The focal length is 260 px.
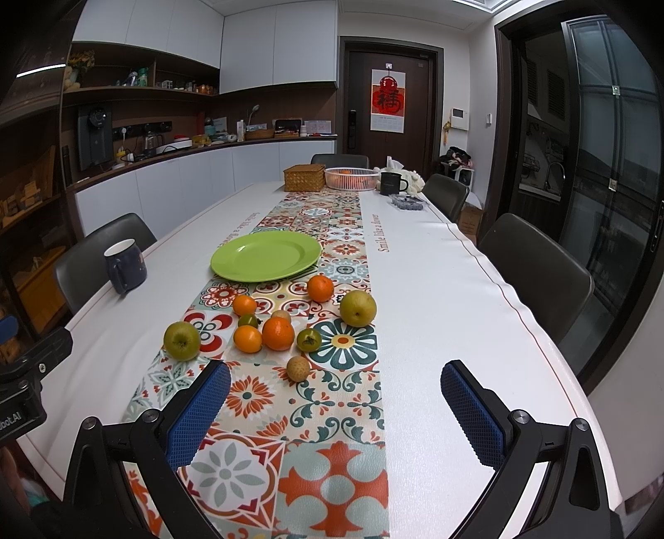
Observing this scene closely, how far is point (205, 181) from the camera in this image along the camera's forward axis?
5.041 ft

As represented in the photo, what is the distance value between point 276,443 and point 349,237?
483 mm

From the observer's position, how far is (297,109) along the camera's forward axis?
1.896 m

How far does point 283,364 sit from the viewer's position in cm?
28.1

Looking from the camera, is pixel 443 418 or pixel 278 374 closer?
pixel 443 418

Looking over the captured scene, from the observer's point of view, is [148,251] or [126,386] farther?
[148,251]

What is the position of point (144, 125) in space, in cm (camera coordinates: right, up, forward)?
(-133.1, 111.6, 112.8)

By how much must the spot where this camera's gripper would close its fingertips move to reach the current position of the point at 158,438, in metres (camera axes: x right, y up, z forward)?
(-0.056, -0.011, -0.075)

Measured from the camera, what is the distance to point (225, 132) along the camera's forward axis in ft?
6.521

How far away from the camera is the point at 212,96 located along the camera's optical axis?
1606 millimetres

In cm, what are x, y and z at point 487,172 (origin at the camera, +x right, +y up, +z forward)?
(121.1, 90.7, 164.1)

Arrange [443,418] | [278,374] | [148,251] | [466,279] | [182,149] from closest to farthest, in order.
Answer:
[443,418], [278,374], [466,279], [148,251], [182,149]

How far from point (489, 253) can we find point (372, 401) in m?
0.497

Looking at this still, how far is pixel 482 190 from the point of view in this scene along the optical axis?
175.9cm

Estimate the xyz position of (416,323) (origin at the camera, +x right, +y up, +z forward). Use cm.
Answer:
(11.3, -5.3, 34.6)

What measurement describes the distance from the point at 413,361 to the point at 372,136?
2442 mm

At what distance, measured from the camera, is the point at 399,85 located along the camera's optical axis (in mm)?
1853

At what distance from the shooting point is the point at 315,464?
0.597 feet

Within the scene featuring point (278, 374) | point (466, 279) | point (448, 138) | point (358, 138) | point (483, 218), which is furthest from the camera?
point (358, 138)

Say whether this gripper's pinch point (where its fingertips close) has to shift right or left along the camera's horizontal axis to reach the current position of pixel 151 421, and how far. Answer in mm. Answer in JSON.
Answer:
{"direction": "left", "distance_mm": 61}

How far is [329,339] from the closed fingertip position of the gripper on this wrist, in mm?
190

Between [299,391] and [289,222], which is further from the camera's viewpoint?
[289,222]

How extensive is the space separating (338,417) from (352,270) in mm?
286

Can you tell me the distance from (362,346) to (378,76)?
2603 millimetres

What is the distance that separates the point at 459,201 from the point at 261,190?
2.802ft

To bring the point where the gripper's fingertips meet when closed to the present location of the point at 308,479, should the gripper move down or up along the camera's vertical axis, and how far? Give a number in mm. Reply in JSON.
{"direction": "down", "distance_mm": 127}

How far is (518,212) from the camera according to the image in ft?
5.379
